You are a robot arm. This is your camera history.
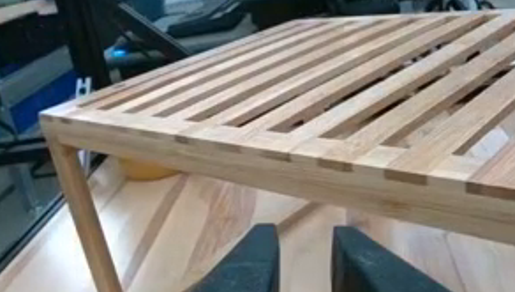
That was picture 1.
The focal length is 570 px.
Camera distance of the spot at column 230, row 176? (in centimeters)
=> The z-distance from the camera to the spot at column 230, row 176 is 23.4 cm.
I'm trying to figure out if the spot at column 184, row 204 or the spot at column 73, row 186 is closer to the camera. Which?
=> Checking the spot at column 184, row 204 against the spot at column 73, row 186, the one with less depth is the spot at column 73, row 186.
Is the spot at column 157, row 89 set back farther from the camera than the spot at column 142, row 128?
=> yes
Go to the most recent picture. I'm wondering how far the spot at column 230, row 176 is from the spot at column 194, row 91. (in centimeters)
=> The 3D distance between the spot at column 194, row 91 and the spot at column 230, row 176 comes to 9.2 cm.
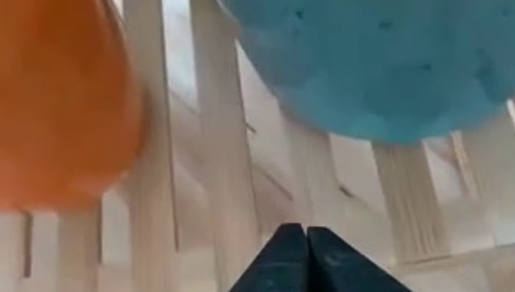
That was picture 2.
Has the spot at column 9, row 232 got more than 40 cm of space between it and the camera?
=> no
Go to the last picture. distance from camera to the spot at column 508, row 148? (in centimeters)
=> The range from the camera to the spot at column 508, row 148 is 17.2 cm.
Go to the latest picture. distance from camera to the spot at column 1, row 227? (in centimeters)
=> Looking through the camera, the spot at column 1, row 227 is about 19.8 cm away.
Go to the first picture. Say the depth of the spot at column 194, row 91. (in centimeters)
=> The spot at column 194, row 91 is at a depth of 31.2 cm.
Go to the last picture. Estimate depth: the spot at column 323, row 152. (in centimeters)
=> The scene depth at the spot at column 323, row 152 is 18.6 cm.
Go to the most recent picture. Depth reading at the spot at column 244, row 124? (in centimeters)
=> The camera sees the spot at column 244, row 124 at a depth of 19.5 cm.
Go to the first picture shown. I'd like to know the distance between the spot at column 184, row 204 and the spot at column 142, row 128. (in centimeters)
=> The spot at column 142, row 128 lies at a distance from the spot at column 184, row 204 of about 38.8 cm.
